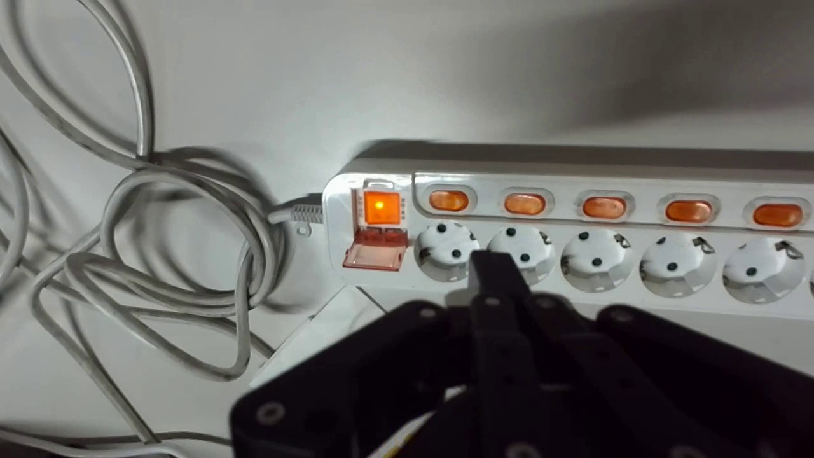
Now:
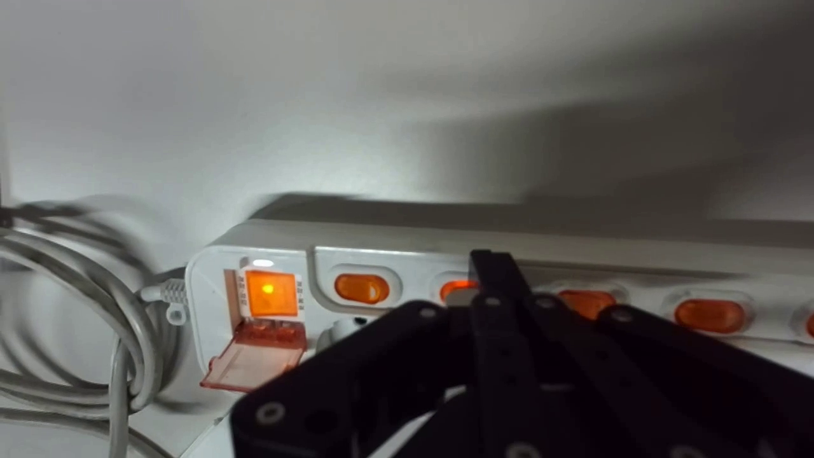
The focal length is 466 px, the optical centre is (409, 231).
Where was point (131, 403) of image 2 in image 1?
[250, 301]
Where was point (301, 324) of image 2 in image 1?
[402, 230]
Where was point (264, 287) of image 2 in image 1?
[377, 204]
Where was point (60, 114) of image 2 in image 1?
[209, 78]
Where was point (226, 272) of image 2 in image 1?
[352, 192]
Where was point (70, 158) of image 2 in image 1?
[214, 112]
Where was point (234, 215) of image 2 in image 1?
[340, 158]
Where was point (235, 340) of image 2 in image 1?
[355, 241]
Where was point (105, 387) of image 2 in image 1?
[226, 291]
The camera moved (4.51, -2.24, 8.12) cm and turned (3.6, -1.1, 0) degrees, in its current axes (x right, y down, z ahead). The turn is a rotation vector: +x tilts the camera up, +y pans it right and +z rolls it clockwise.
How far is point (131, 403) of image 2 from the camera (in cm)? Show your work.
In image 1: (250, 301)
Lens distortion: small
With the camera's turn undone = (250, 301) rotated by (-3.6, 1.1, 0) degrees = (258, 331)
Disparity in x = 258 - 131 = 127 px
Pixels from centre = 258 - 409 = -151 px
Depth = (focal length * move right - pixels from centre * move ahead) / disparity = (466 * 4.51 - (-151) * 8.12) / 127 = (2101.66 - (-1226.12)) / 127 = 3327.78 / 127 = 26.2 cm
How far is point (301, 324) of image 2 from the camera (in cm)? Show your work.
In image 1: (402, 230)
Lens distortion: small
With the camera's turn undone = (402, 230) rotated by (-3.6, 1.1, 0) degrees = (411, 259)
Disparity in x = 411 - 301 = 110 px
Pixels from centre = 411 - 409 = 2 px
Depth = (focal length * move right - pixels from centre * move ahead) / disparity = (466 * 4.51 - 2 * 8.12) / 110 = (2101.66 - 16.24) / 110 = 2085.42 / 110 = 19.0 cm
